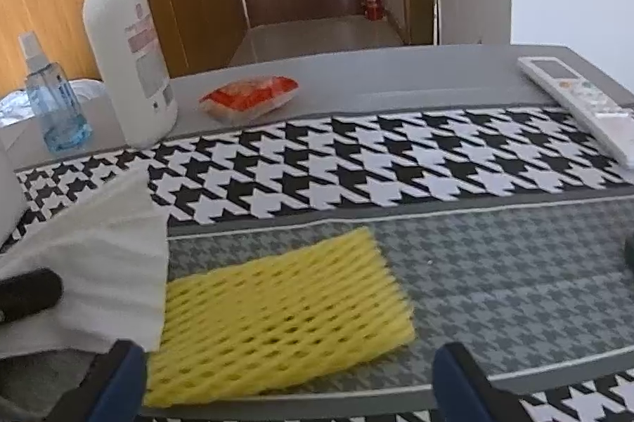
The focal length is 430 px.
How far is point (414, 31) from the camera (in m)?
2.379
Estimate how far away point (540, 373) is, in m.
0.140
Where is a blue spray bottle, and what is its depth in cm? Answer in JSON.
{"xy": [51, 103], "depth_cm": 33.8}
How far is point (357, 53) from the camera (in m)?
0.425
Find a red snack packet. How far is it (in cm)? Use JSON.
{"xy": [249, 95], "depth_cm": 32.1}
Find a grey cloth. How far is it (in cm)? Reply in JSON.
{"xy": [20, 377], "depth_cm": 16.7}
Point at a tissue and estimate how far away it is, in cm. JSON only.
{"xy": [105, 265], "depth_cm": 17.4}
